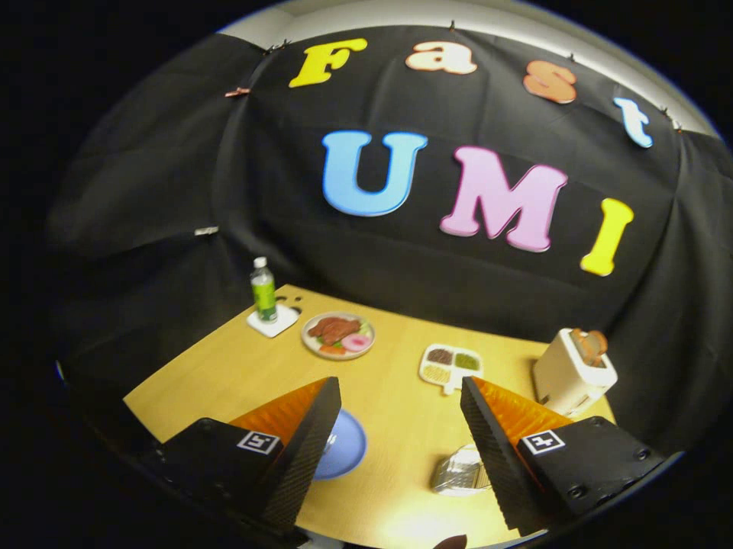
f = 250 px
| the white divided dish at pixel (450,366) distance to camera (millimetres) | 563 |
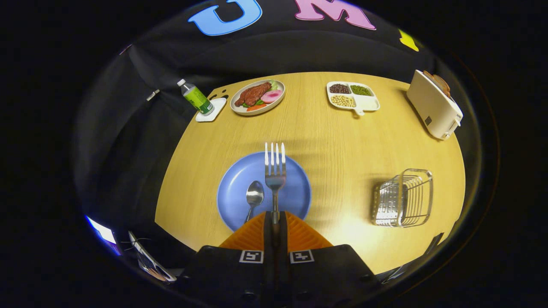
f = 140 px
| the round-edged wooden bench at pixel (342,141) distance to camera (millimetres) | 299 |
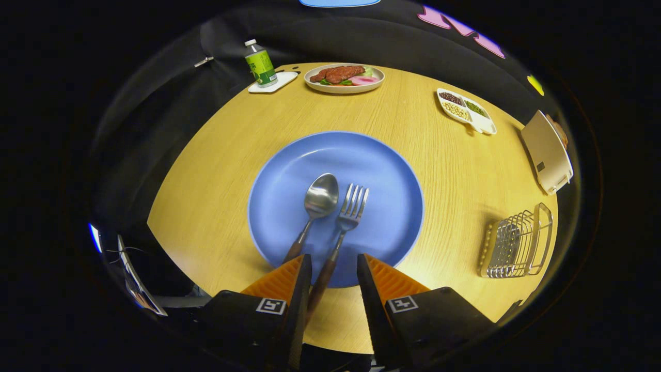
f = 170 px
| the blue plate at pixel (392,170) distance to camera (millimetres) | 209 |
